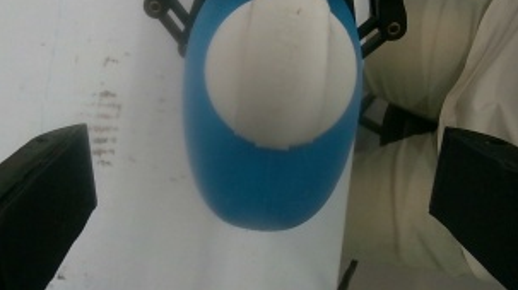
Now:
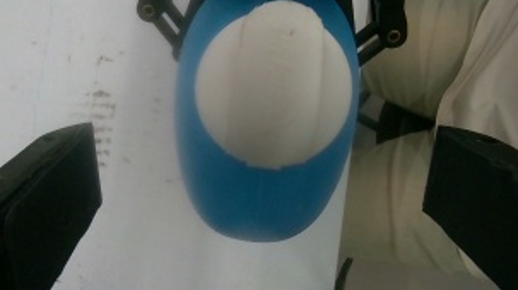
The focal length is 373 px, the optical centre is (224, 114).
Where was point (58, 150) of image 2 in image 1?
on the gripper
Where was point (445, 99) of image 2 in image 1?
[448, 101]
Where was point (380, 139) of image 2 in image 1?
[384, 141]
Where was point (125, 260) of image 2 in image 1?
[130, 258]
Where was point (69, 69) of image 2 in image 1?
[76, 70]
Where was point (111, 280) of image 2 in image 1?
[117, 278]
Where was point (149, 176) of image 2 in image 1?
[154, 175]
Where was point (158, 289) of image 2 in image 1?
[162, 287]
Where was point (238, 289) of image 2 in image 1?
[242, 287]
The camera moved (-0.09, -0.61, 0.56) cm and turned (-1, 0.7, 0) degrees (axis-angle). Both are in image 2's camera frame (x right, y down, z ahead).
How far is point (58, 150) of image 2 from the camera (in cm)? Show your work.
In image 1: it moves with the camera, so can't triangulate
Depth by eye ≈ 8.3 cm
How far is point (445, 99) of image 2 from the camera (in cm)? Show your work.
In image 1: (448, 101)
Lens distortion: small
Without the rotation = (448, 101) rotated by (1, -0.7, 0) degrees = (442, 95)
Disparity in y = 95 − 99 = -4 px, too small to triangulate
Depth by eye ≈ 45.2 cm
